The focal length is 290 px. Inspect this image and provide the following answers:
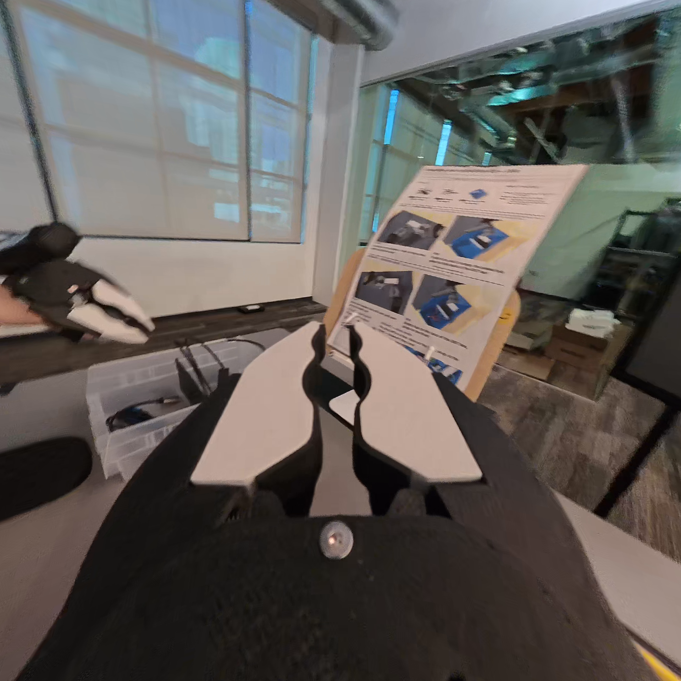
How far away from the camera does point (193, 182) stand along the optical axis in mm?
2629

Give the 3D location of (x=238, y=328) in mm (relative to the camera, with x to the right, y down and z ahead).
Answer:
(-1011, -121, 2822)

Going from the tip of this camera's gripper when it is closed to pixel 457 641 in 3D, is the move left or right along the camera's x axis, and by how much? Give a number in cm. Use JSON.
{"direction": "right", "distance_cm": 1.7}

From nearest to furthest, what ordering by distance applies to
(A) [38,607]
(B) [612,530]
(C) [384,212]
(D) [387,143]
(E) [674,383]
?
1. (A) [38,607]
2. (B) [612,530]
3. (E) [674,383]
4. (D) [387,143]
5. (C) [384,212]

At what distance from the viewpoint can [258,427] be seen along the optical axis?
76 mm

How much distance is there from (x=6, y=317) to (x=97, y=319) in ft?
0.29

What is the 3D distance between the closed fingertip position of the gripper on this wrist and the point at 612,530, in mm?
590

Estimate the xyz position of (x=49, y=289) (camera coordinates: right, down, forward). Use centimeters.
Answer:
(-35.2, -6.1, 34.5)

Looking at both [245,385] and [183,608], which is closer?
[183,608]

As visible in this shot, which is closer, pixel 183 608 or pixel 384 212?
pixel 183 608

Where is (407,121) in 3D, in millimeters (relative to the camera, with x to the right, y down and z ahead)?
(969, -3195, 4161)

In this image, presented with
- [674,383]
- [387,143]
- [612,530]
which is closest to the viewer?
[612,530]

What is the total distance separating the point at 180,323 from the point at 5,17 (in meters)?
2.09

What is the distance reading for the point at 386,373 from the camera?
0.10m

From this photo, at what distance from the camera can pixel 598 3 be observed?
1.73m

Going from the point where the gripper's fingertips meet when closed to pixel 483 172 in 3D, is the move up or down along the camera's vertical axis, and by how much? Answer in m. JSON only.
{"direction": "up", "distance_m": 0.295}

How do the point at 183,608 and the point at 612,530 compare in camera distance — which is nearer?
the point at 183,608

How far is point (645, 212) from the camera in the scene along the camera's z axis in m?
4.77

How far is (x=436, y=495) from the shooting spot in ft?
0.20

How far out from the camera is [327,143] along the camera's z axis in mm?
3267

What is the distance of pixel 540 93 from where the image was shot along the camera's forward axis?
130.09 inches

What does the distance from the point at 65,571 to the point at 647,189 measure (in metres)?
7.46

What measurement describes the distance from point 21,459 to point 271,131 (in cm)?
342.9

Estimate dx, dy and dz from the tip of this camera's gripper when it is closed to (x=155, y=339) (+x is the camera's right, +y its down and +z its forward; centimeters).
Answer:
(-154.7, -0.1, 224.2)

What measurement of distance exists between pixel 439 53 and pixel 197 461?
3.47m

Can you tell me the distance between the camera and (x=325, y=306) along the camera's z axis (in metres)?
3.79

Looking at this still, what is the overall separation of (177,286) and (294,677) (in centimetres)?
319.3
